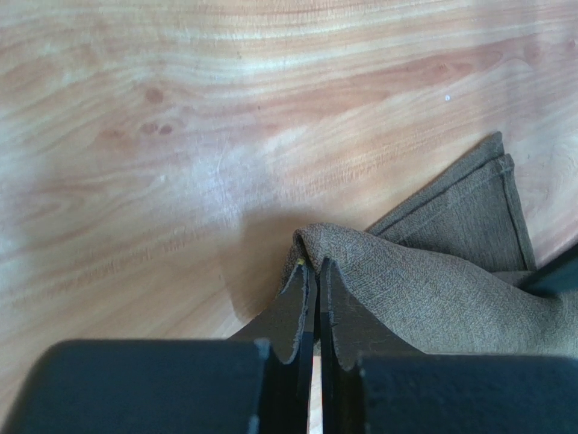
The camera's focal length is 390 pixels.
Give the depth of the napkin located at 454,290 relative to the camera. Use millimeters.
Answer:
171
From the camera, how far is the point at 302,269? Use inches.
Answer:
5.1
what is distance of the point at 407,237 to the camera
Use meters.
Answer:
0.197
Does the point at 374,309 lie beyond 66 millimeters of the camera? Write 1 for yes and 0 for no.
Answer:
1
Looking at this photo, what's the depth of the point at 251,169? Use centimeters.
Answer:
15.3
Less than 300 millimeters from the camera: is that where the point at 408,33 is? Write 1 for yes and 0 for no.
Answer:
1
